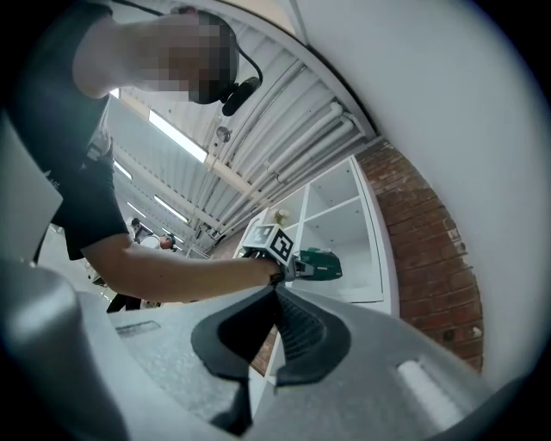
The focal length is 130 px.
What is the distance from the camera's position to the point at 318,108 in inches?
46.97

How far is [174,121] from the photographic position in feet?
5.133

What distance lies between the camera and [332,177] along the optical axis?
2.307ft

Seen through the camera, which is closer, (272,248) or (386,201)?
(272,248)

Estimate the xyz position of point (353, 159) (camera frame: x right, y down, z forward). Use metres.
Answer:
(0.387, -0.296, 0.566)

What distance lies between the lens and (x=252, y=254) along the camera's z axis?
266mm

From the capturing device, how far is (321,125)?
1022mm

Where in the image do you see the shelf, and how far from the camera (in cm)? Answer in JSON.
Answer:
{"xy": [357, 250], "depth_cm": 54.7}

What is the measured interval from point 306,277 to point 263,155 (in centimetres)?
189.3

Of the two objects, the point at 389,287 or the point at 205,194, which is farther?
the point at 205,194

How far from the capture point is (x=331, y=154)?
3.978 ft

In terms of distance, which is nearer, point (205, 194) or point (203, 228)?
point (205, 194)

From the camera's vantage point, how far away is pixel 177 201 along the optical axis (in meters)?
3.136

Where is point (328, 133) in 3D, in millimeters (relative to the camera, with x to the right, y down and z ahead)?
(573, -935, 1231)

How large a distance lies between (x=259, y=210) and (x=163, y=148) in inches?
100.52

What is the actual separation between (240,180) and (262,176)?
67.1 cm

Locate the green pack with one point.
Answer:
(319,264)

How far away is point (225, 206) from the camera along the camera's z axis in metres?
3.078

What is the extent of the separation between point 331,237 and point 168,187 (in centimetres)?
426.5
